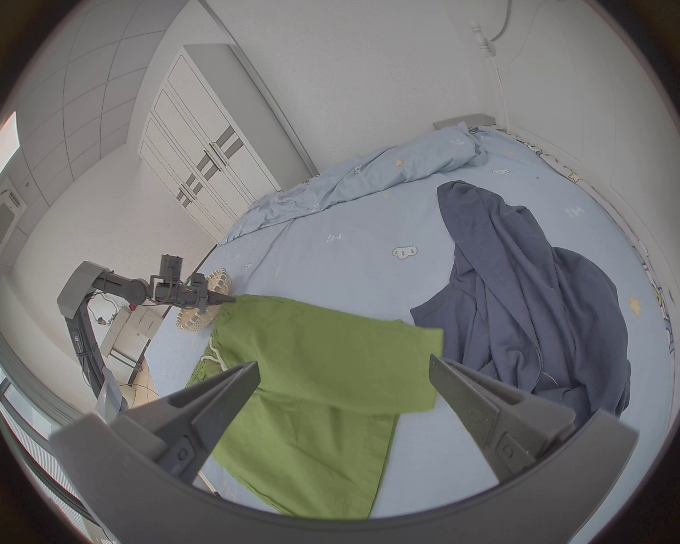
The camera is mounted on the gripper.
The surface at (344, 134) is how far from the camera (centimetres)? Tell me briefly.
I'd say 133.2 cm.
What depth does the camera see the surface at (264, 381) at (centimetres)? Tell me briefly.
26.5 cm, roughly.
Distance of the surface at (264, 381) relative to the surface at (344, 134) (centimetres)? Tell me briefly.
I'd say 173.4 cm.
What distance is the surface at (292, 430) from the camera at (centimetres)? Tell me briefly.
21.4 cm from the camera.
Camera distance of the surface at (478, 325) (centimetres)? Tell me briefly.
Around 20.1 cm.
Work out how far the surface at (393, 279) is from the camera's viewpoint. [centimetres] Tell me briefly.
Looks like 33.7 cm.
Is the surface at (464, 168) more in the foreground than the surface at (405, 285)? Return a boolean.
False
So how far is the surface at (292, 430) from the surface at (464, 168) (centimetres)? Tell me briefly.
79.0 cm
